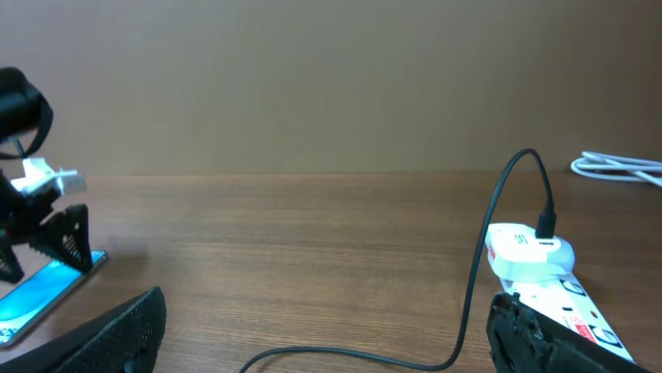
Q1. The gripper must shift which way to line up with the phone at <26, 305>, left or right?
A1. left

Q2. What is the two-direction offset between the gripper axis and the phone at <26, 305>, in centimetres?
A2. left 33.2cm, down 19.9cm

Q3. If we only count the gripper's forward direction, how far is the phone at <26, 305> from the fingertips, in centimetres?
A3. ~20.3cm

